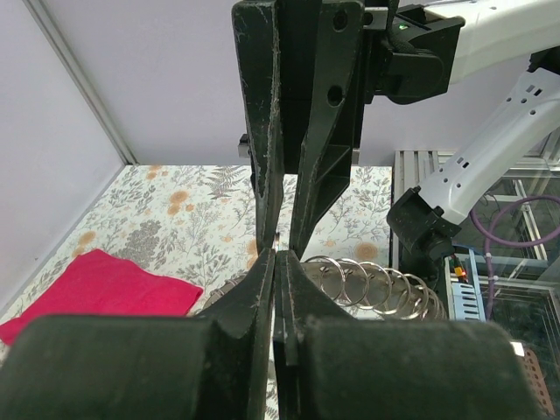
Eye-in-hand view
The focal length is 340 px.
distance from camera to the surface at (84,275), in mm? Reply in plain English.
658mm.
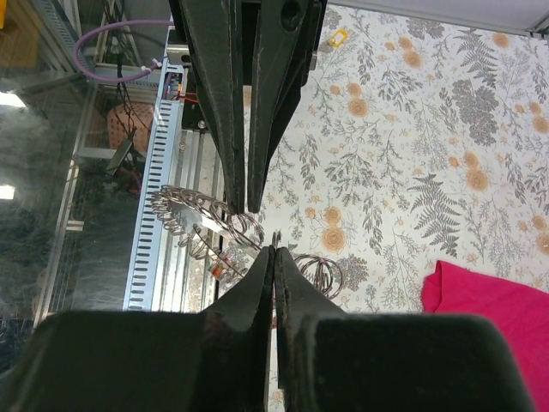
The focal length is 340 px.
distance from camera to the surface at (29,31), in mm? Reply in plain English.
579mm.
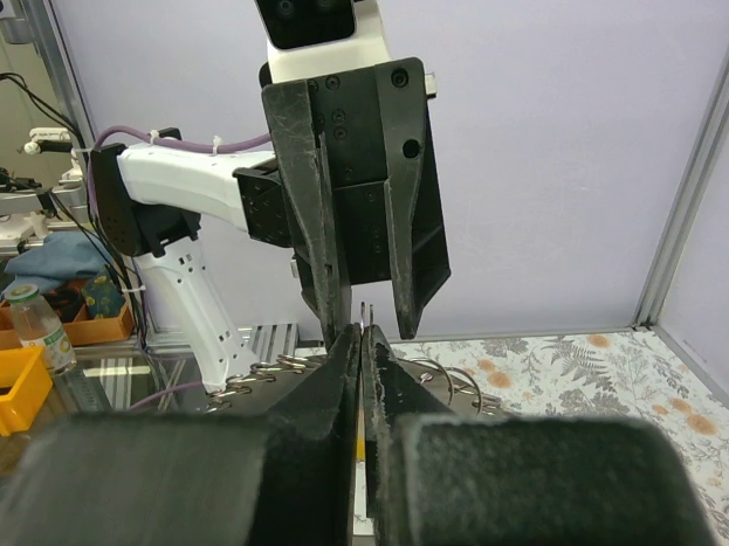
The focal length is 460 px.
distance from camera to the surface at (84,255), in mm? Reply in plain English.
1005mm.
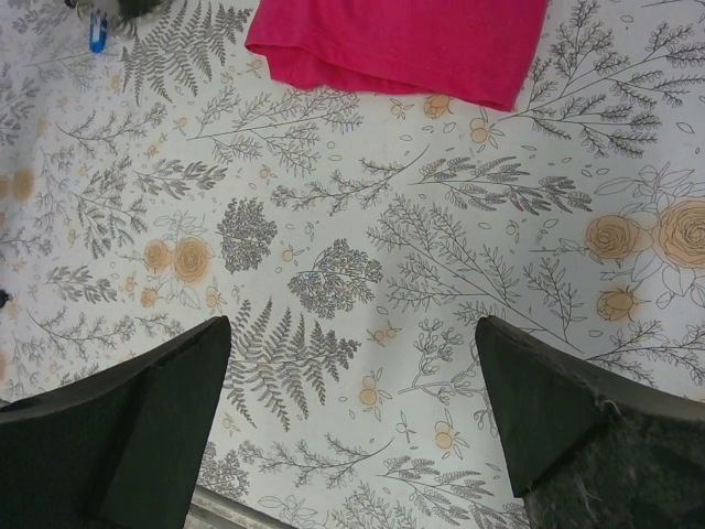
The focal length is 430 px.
distance from camera to the surface at (690,233), in mm? Reply in plain English.
238mm.
